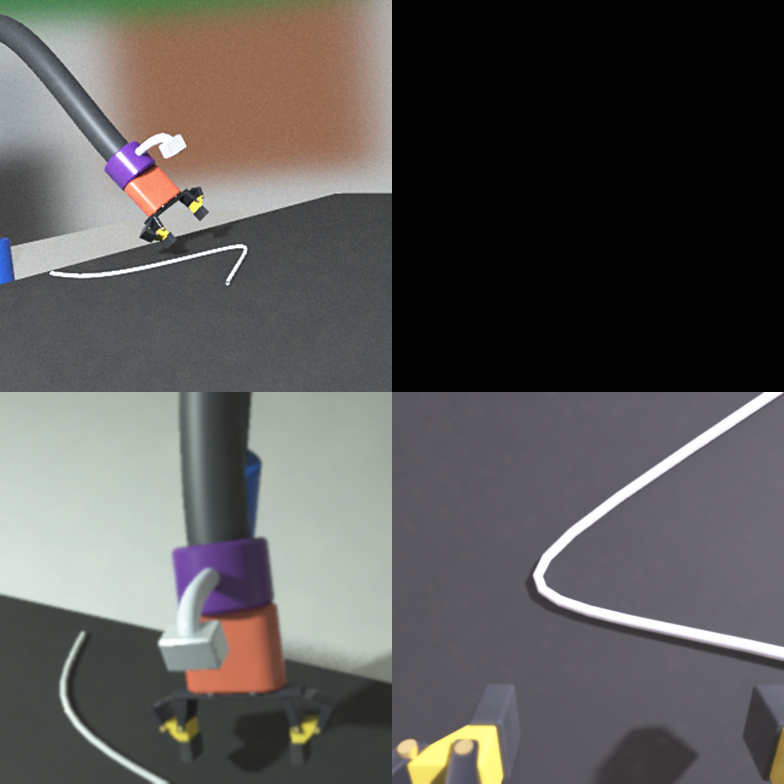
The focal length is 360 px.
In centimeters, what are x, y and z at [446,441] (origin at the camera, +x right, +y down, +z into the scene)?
(-9.3, -9.7, 23.7)

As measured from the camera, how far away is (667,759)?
153 mm

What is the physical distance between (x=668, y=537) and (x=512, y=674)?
0.350 feet

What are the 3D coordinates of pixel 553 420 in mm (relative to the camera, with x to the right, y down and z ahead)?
(-20, -98, 207)

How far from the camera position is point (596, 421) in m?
0.196

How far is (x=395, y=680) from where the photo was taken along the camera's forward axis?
0.218m

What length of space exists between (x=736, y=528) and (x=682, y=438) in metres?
0.054

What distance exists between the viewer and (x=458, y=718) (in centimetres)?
19.7

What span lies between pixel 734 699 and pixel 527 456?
0.169 metres

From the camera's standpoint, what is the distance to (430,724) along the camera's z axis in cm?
20.3

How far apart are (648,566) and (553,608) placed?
0.178 feet

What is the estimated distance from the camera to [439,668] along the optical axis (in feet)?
0.679

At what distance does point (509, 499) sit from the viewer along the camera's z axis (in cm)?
20.9

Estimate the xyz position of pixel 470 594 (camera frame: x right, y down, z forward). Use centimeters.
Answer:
(-6.8, 0.4, 20.8)

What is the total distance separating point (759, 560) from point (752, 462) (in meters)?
0.047

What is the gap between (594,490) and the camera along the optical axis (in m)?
0.189

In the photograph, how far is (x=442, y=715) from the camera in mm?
201
